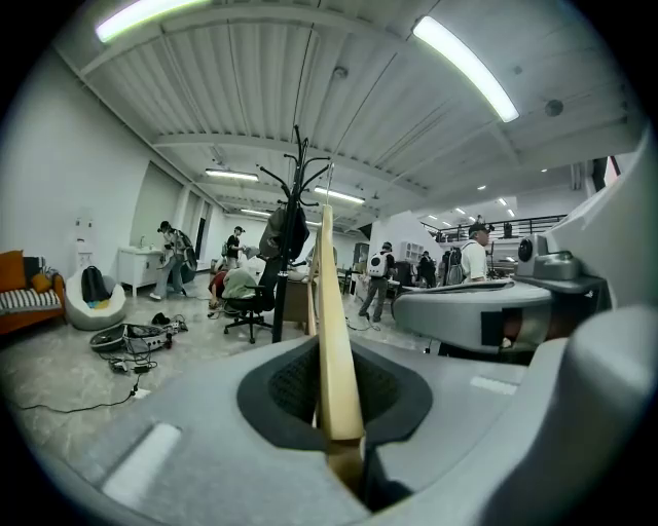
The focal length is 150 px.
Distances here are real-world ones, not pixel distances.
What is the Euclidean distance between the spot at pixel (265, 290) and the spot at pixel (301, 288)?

Approx. 49 centimeters

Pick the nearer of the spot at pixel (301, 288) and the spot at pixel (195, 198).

The spot at pixel (301, 288)

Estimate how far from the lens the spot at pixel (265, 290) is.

Approx. 199 centimeters

